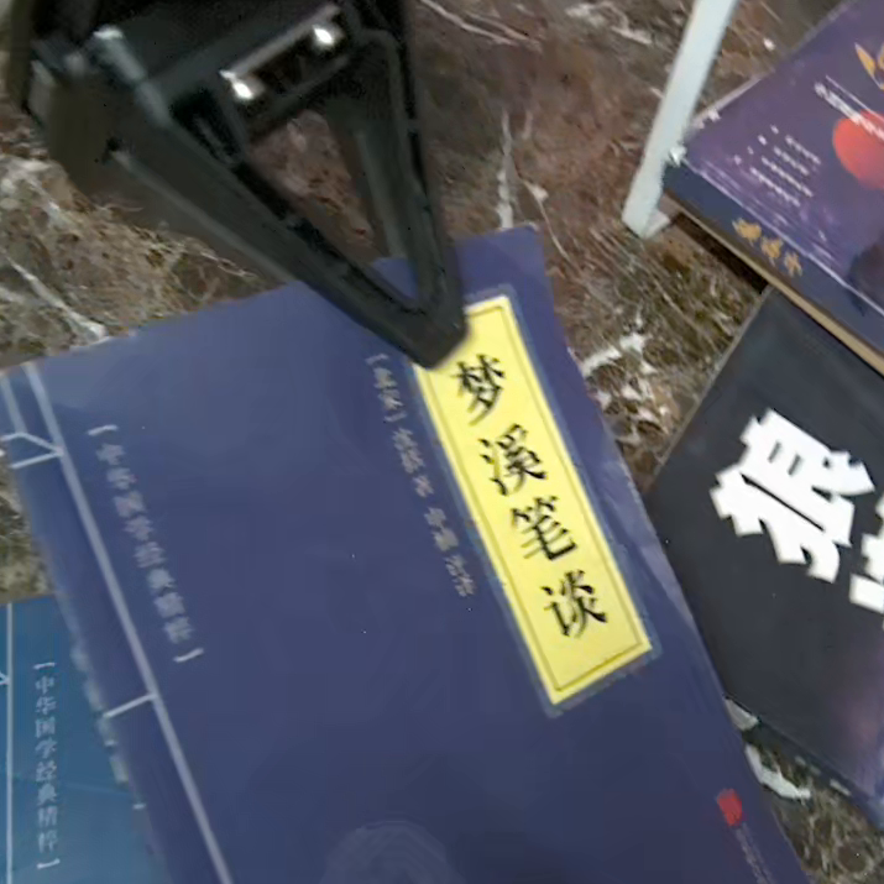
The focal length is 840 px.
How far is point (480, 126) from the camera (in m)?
0.363
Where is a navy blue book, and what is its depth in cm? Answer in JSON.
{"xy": [404, 684], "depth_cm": 17.5}
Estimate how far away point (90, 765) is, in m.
0.209
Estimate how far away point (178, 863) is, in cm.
14.9
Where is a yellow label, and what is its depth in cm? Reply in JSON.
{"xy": [519, 482], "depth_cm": 20.1}
